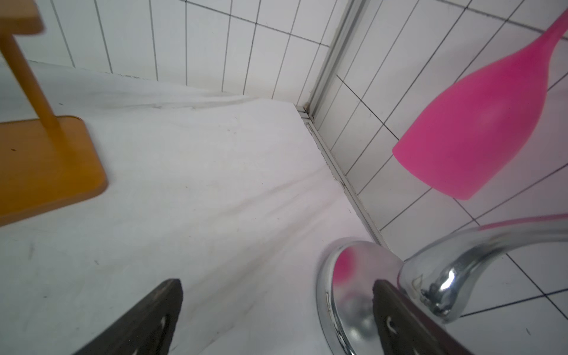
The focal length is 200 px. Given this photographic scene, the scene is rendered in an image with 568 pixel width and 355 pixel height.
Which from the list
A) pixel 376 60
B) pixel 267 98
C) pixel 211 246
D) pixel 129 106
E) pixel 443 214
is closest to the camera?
pixel 211 246

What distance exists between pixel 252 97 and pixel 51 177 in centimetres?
38.7

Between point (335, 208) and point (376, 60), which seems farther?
point (376, 60)

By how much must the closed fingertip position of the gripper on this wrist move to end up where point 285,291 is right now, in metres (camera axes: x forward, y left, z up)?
(0.124, -0.009, -0.067)

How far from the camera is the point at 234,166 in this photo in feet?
1.064

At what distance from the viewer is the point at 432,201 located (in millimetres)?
323

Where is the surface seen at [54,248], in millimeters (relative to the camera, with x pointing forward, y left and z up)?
(184, 206, -61)

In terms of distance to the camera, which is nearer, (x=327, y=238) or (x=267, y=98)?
(x=327, y=238)

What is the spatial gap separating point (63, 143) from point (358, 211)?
0.454m

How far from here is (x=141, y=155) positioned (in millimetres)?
284

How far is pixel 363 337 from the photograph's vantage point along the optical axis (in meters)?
0.200

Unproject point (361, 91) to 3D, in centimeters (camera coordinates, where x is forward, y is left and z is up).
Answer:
(44.6, -19.1, 18.0)

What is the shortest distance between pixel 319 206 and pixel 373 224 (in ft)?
0.448

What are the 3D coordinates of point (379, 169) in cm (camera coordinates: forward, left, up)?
(41.1, -21.5, 1.5)

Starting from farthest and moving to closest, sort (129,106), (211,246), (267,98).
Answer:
(267,98) → (129,106) → (211,246)

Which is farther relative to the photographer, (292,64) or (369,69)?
(292,64)

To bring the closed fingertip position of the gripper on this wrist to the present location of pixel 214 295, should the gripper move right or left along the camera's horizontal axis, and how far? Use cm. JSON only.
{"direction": "left", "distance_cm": 6.1}

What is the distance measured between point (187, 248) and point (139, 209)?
0.074 m

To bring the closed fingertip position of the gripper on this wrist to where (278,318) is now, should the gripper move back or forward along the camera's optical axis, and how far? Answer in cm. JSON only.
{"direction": "forward", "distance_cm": 10.4}

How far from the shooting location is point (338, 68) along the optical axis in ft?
1.629

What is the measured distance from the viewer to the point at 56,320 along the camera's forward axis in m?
0.154

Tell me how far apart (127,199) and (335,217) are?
0.283 meters

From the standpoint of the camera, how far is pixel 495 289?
23.5 centimetres

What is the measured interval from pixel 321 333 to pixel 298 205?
153mm

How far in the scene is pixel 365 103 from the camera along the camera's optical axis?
17.22 inches

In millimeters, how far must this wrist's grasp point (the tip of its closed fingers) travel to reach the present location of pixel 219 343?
126

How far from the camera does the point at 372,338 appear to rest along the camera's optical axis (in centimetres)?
19.8
